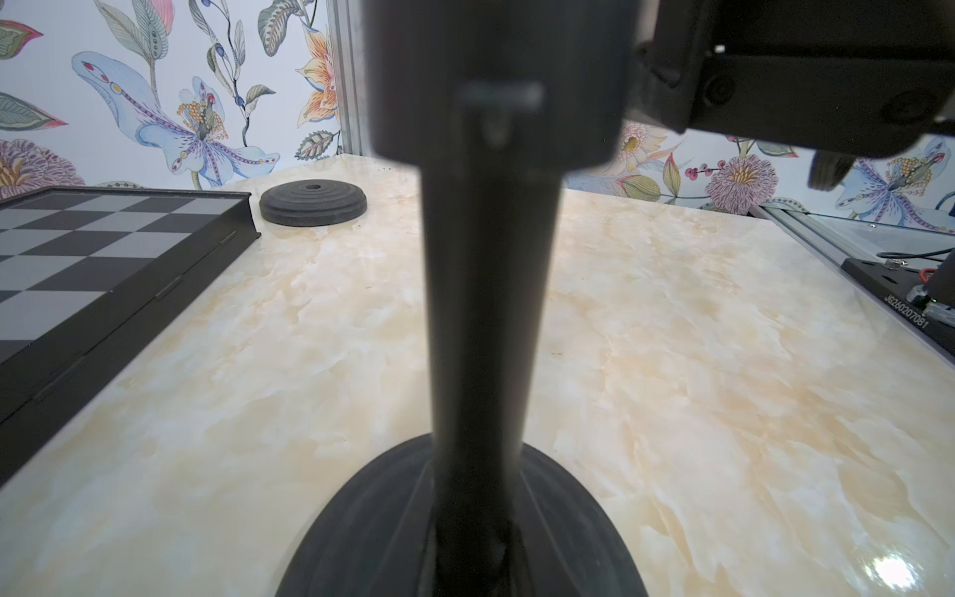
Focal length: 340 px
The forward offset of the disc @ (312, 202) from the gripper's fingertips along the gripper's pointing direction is 11.5 inches.
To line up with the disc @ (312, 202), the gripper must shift left.
